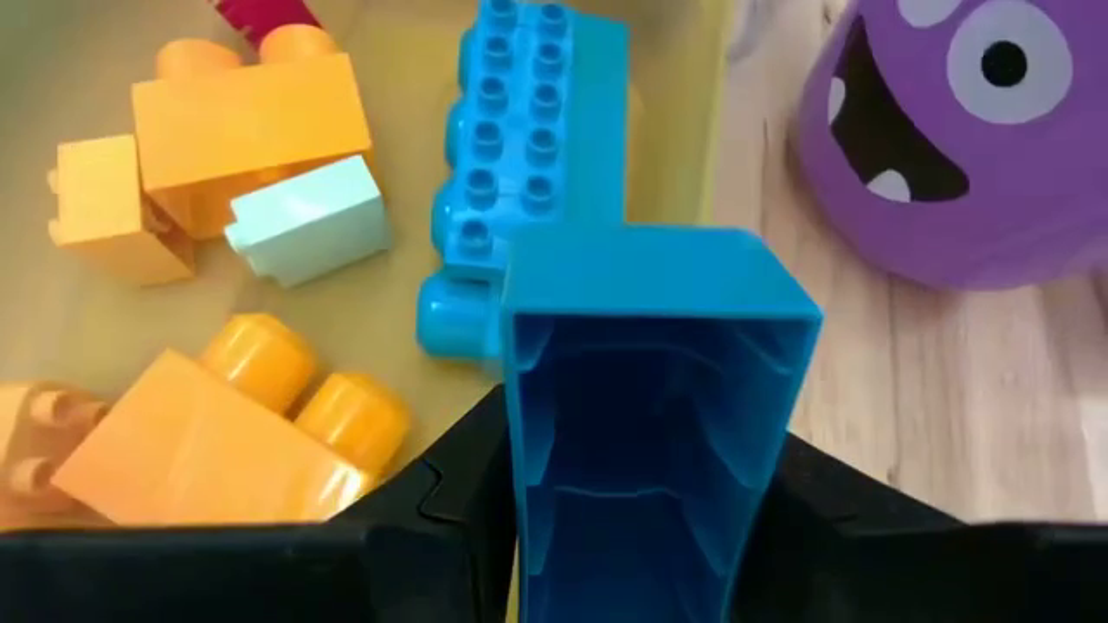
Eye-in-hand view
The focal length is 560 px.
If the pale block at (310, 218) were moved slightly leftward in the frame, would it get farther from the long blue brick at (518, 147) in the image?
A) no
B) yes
B
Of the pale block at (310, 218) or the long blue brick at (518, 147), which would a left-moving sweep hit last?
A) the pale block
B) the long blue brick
A
